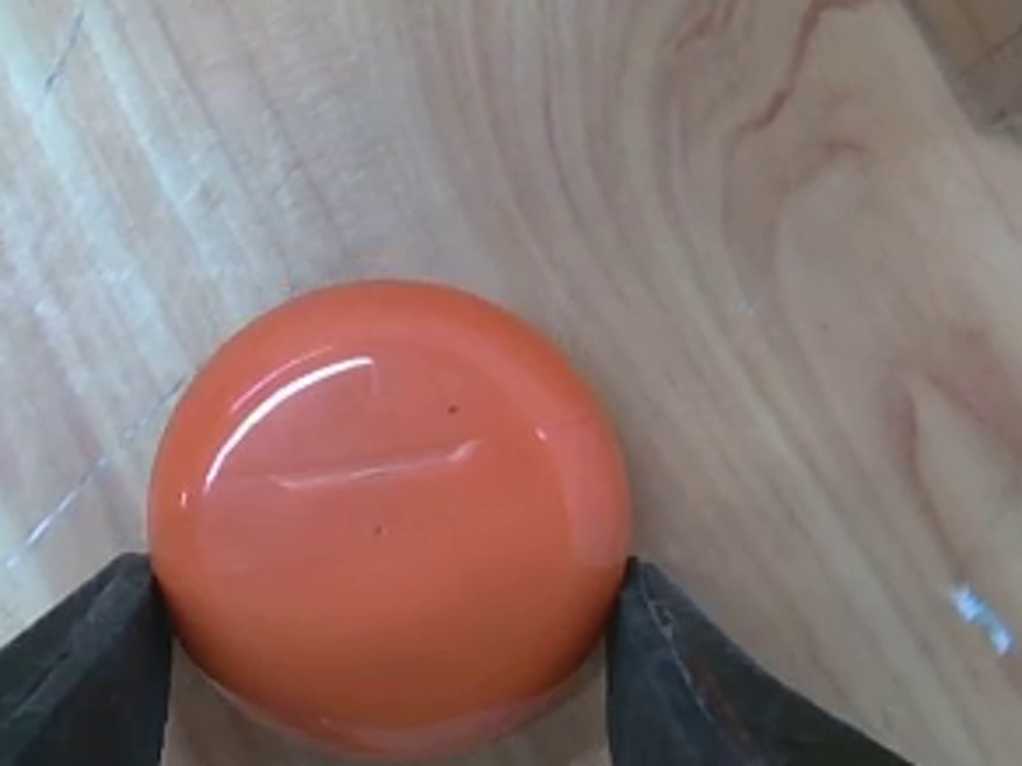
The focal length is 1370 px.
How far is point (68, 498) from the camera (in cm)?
15.4
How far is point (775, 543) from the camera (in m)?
0.153
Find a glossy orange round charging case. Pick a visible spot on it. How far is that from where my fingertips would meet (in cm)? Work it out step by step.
Where the fingertips would meet: at (389, 597), depth ≈ 14.9 cm
Glossy orange round charging case: at (393, 487), depth ≈ 13.2 cm
Forward = object depth − fingertip depth = 13.2 − 14.9 = -1.7 cm
Right of the fingertips ≈ 0.1 cm
Down from the fingertips ≈ -1.3 cm
Total distance = √(forward² + right² + down²) = √((-1.7)² + 0.1² + (-1.3)²) = 2.1 cm
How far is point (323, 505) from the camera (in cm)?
13.2
